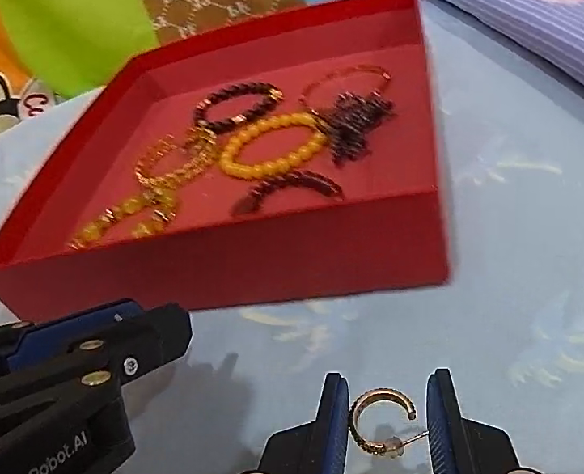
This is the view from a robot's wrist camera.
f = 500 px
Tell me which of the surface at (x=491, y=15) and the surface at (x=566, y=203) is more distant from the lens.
the surface at (x=491, y=15)
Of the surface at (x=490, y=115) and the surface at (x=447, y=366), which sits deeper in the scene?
the surface at (x=490, y=115)
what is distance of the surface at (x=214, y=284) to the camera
21 cm
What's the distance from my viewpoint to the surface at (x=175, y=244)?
19 cm
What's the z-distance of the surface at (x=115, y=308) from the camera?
17 cm
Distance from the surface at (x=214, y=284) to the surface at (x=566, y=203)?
16 cm
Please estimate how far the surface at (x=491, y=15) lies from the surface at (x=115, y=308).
30 cm
